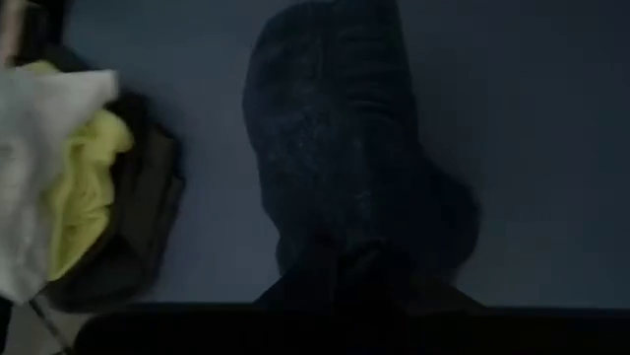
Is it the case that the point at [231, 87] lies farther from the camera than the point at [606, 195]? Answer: yes
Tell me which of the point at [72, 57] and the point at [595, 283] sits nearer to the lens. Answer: the point at [595, 283]
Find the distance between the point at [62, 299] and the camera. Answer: 323 mm
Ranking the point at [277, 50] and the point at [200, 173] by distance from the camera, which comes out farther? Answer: the point at [200, 173]
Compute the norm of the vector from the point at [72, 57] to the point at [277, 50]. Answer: 434 mm
